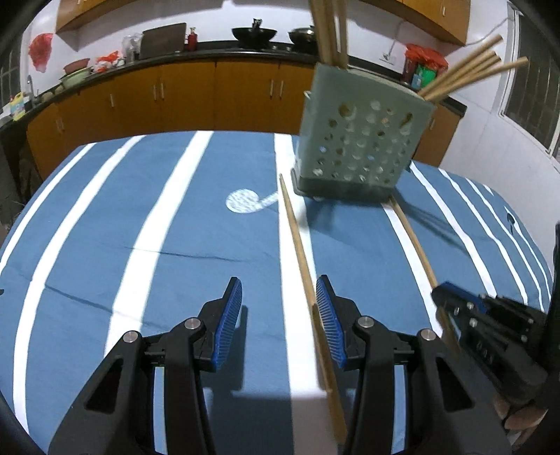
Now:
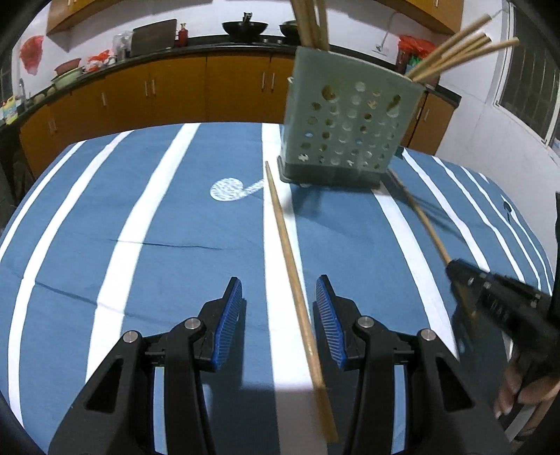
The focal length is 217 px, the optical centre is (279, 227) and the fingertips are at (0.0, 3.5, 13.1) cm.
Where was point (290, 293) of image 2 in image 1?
[306, 305]
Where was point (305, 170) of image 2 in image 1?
[318, 184]
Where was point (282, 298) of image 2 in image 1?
[298, 309]
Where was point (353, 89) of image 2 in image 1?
[369, 107]
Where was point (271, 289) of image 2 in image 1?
[287, 301]
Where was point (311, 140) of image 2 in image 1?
[326, 155]
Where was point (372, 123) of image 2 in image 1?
[385, 140]
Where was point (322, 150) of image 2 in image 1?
[336, 165]
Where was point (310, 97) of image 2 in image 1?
[327, 114]
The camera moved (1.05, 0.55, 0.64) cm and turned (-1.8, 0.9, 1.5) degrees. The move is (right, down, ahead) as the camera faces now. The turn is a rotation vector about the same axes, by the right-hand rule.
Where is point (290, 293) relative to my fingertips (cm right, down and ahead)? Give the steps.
Match in image 1: (306, 305)
Lens distortion: too large to triangulate
Estimated depth ≈ 14.7 cm
Right of the camera = (x - centre x) × depth / focal length = (290 - 279) × 14.7 / 217 = 0.7 cm
Down from the camera = (y - centre y) × depth / focal length = (293 - 227) × 14.7 / 217 = 4.5 cm
Offset = (right, down, depth) - fingertips = (0.7, 4.5, 14.7) - (0.0, 3.5, 13.1) = (0.7, 1.0, 1.6) cm
Between the fingers? maybe
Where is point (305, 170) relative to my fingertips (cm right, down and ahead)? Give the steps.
Match in image 1: (318, 184)
Lens distortion: small
Without the rotation = (318, 184) rotated by (1.8, -0.9, -1.5) degrees = (314, 176)
Disparity in x = 314 - 305 = 9 px, too small to triangulate
Estimated depth ≈ 22.7 cm
Right of the camera ≈ 2.8 cm
Down from the camera ≈ -6.1 cm
Offset = (right, down, depth) - fingertips = (2.8, -6.1, 22.7) - (0.0, 3.5, 13.1) = (2.8, -9.6, 9.6) cm
Between the fingers? no
